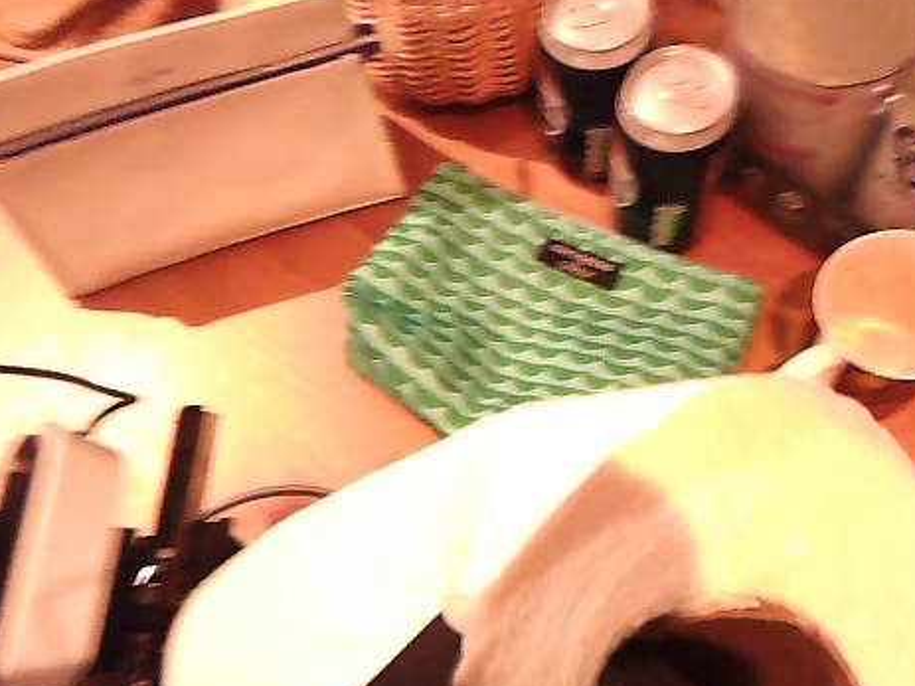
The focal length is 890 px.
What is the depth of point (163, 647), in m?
0.319
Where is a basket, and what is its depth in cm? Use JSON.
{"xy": [453, 18], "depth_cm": 51.9}
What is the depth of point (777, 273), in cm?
55.4
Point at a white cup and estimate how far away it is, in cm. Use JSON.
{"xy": [902, 295], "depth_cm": 47.2}
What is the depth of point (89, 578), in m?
0.256
